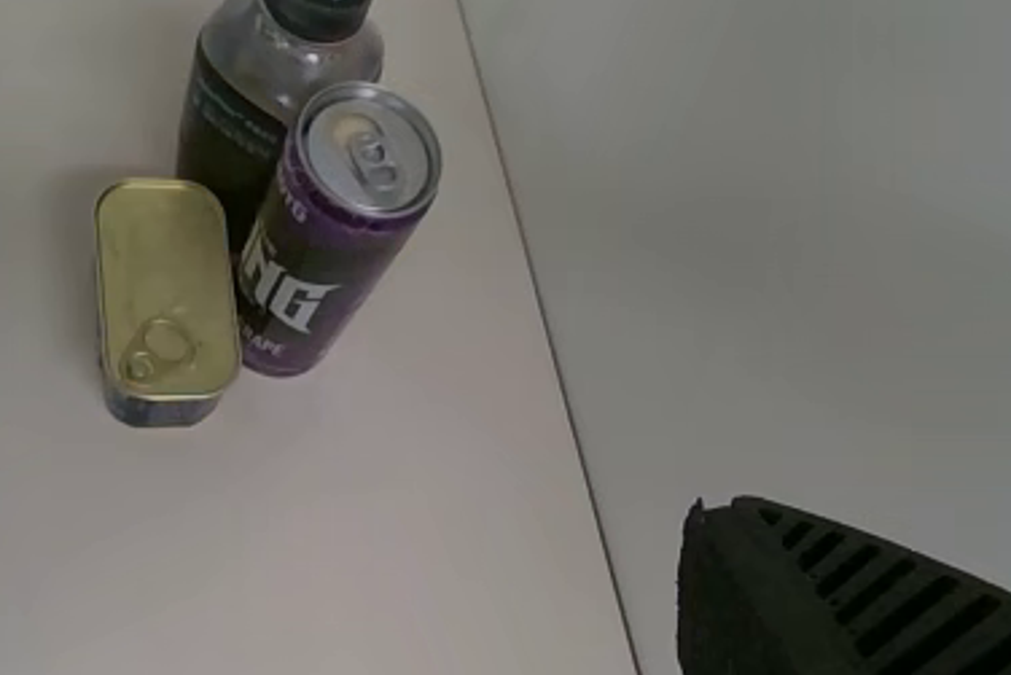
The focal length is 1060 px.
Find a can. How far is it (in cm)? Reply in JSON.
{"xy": [350, 194], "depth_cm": 36.7}
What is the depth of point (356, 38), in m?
0.397
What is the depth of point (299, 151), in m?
0.368
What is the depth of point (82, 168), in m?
0.500
